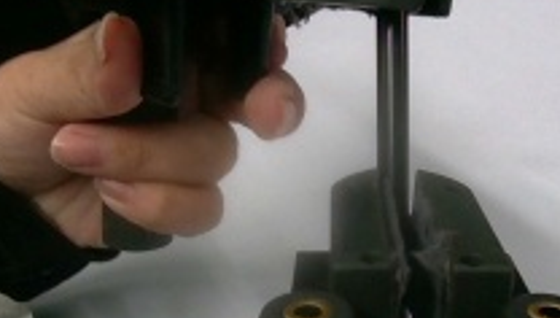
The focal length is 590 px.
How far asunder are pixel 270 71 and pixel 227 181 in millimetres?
218

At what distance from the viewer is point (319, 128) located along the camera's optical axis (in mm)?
411

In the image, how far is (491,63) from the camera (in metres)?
0.40

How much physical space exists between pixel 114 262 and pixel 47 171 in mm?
173

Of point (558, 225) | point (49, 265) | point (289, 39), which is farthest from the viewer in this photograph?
point (289, 39)

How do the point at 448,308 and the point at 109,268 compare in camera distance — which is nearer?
the point at 448,308

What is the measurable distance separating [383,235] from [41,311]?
330 mm

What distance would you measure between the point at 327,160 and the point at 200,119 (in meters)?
0.20

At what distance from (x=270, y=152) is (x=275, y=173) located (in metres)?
0.03

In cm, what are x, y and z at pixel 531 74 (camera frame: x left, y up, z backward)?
(-16.7, 5.6, -37.7)

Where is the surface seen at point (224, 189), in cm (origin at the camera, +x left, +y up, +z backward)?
(3.5, -2.1, -39.4)

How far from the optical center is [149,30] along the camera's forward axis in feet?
0.56

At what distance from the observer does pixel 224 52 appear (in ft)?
0.61

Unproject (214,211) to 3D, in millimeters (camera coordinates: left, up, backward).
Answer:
(22, -18, -201)

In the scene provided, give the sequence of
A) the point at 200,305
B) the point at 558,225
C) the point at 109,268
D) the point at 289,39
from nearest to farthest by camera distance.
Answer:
the point at 558,225 < the point at 200,305 < the point at 109,268 < the point at 289,39

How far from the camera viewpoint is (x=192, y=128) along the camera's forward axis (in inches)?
7.44

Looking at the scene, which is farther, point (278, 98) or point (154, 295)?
point (154, 295)

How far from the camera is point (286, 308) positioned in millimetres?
73

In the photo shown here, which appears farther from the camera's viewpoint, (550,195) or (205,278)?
(205,278)

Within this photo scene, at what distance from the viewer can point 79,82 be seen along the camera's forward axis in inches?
6.70

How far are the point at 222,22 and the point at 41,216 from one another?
107 millimetres

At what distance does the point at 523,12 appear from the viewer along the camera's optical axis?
441 millimetres

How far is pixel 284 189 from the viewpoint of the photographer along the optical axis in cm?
37.2
